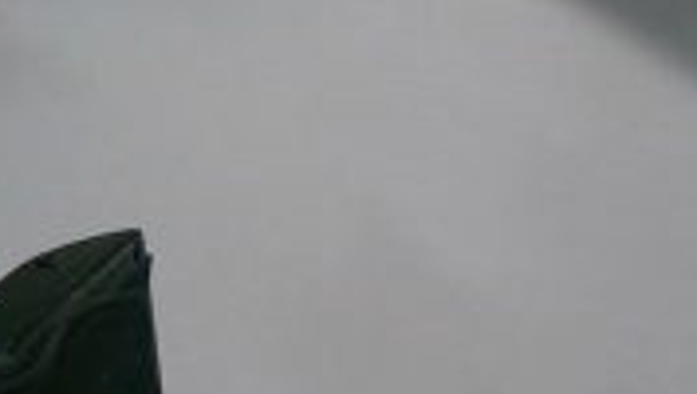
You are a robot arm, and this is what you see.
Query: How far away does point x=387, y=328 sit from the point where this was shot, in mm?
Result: 192 mm from the camera.
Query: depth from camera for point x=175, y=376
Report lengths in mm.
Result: The camera is 197 mm from point x=175, y=376.
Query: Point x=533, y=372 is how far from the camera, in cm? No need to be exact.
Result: It's 18 cm away.
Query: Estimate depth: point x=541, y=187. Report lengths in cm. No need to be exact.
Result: It's roughly 20 cm from the lens.
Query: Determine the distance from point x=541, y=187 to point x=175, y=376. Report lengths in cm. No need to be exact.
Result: About 10 cm, straight-line.
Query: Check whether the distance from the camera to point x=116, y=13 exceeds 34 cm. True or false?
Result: False.
